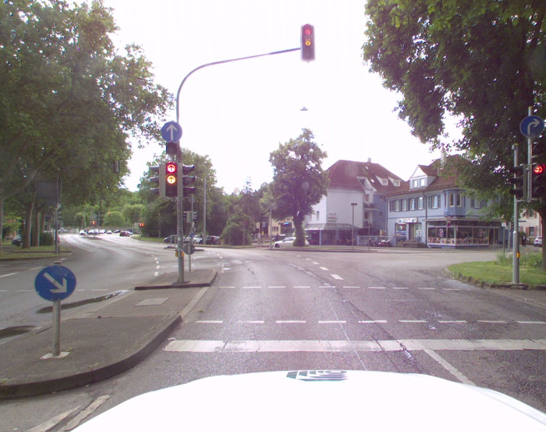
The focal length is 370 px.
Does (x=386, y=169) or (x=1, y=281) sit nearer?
(x=1, y=281)

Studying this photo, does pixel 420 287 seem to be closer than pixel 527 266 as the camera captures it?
Yes

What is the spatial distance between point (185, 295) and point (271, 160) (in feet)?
93.1

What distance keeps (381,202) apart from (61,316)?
56.8 m

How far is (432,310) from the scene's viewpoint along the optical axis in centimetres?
692

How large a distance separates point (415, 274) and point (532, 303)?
6.39 meters

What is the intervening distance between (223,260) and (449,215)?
28936 millimetres

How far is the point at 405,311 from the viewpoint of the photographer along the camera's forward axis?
665 cm

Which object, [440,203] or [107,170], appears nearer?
[107,170]

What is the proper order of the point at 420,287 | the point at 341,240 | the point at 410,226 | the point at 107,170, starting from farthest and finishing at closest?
the point at 341,240 > the point at 410,226 > the point at 107,170 > the point at 420,287

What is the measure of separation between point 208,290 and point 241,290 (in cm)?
86

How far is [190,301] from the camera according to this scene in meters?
8.29

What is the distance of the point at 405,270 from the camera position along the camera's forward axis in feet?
49.4

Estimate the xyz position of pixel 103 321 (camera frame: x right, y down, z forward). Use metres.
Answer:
(-2.65, 1.66, 6.12)

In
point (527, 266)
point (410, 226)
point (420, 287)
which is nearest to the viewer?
point (420, 287)

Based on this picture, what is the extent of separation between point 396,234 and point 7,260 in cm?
4361

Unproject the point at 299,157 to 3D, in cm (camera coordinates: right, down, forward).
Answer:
(278, -556, 3615)

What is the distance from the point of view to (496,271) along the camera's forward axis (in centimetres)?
1385

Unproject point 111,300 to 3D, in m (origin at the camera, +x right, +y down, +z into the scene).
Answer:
(-3.79, 1.99, 9.21)

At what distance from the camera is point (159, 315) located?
20.8 ft

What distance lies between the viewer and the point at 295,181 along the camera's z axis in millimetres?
36242

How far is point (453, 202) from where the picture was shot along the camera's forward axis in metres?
47.4

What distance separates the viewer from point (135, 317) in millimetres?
6296
